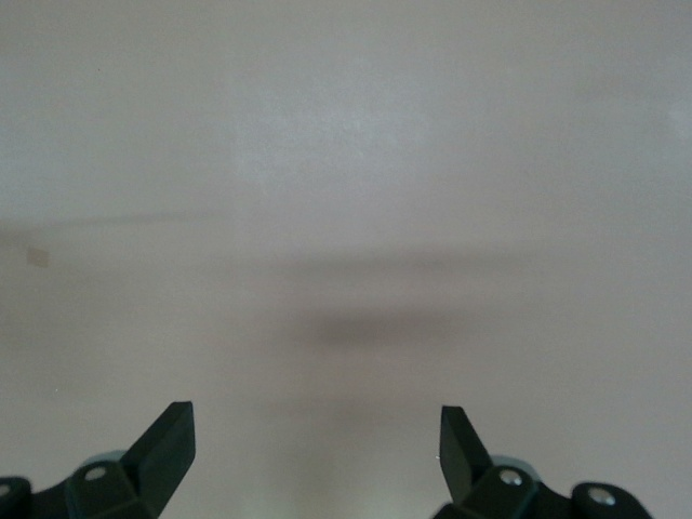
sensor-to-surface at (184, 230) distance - 552 mm.
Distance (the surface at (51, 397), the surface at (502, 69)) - 758 mm.
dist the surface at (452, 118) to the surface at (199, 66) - 322 mm.
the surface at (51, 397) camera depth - 597 mm.
